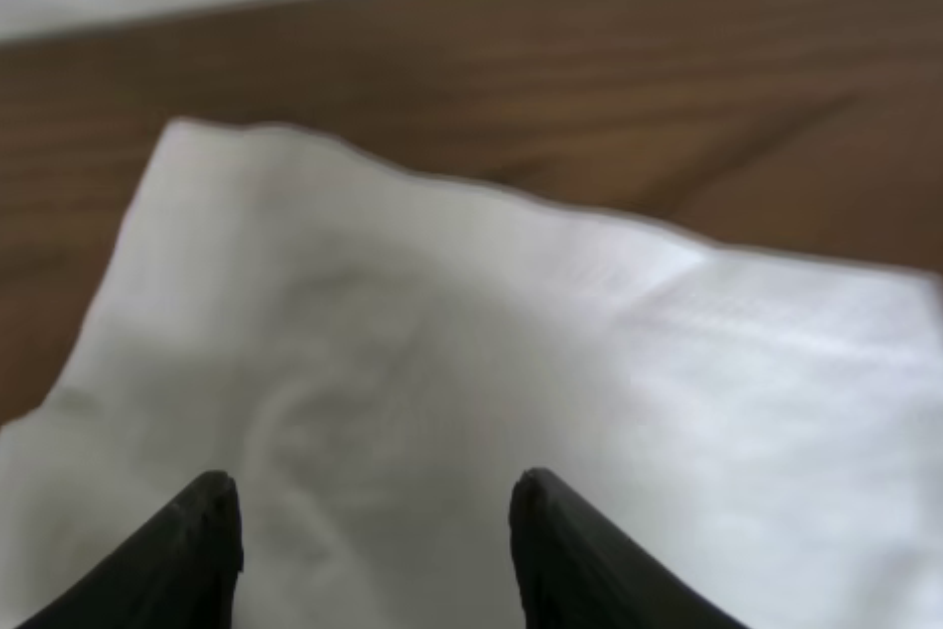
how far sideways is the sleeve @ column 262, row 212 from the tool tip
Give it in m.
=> left: 0.025 m
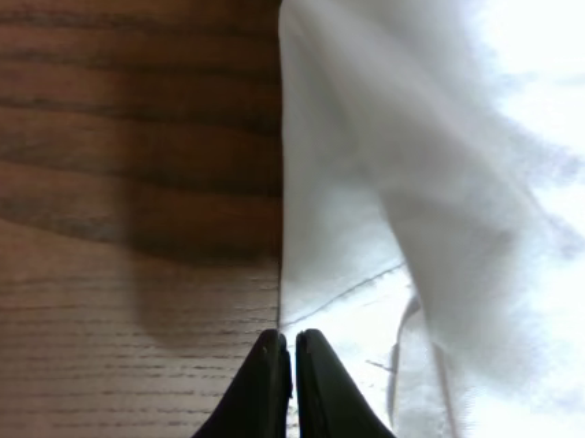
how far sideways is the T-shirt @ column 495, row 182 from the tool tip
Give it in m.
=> right: 0.054 m
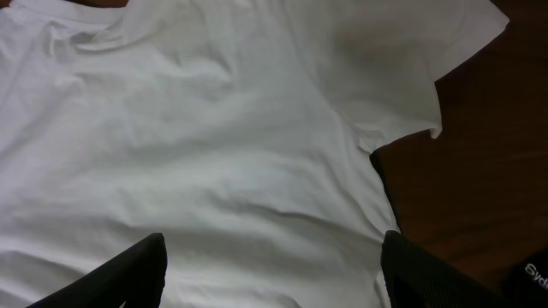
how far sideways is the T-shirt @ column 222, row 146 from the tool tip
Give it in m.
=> left: 0.049 m
